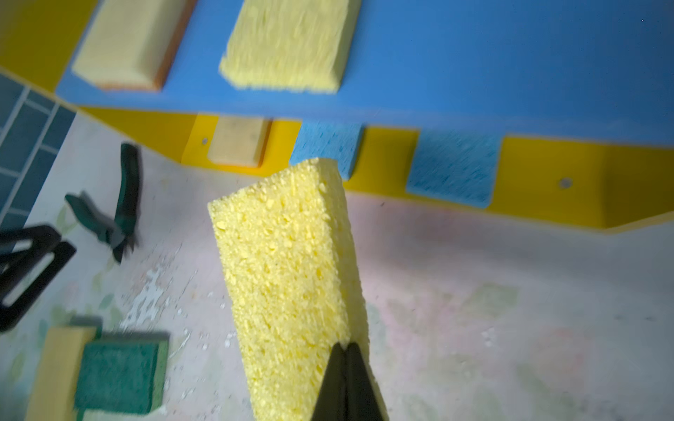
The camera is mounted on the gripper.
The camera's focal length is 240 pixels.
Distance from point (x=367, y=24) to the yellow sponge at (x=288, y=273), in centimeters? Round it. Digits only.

15

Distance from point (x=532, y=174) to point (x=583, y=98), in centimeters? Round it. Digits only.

14

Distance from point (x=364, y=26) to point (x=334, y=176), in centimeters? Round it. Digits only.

11

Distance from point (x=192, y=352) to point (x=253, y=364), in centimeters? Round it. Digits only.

25

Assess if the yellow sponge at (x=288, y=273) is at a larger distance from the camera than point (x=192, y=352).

no

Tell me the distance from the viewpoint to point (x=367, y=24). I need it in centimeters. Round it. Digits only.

15

